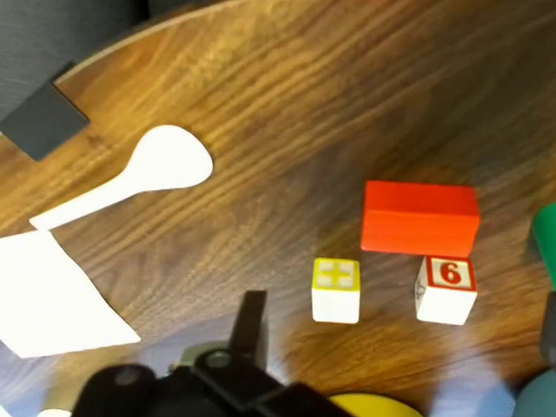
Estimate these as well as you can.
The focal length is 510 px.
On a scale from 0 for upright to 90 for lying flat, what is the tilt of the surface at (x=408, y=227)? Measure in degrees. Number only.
88
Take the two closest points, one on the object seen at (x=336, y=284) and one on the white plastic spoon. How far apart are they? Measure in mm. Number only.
89
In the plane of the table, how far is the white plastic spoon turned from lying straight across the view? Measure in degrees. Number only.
36
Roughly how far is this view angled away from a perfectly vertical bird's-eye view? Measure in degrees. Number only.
40
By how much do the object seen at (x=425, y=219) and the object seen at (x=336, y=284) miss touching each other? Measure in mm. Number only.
38
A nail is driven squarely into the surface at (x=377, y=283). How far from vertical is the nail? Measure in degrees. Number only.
0
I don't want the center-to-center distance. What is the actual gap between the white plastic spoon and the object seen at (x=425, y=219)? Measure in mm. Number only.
85
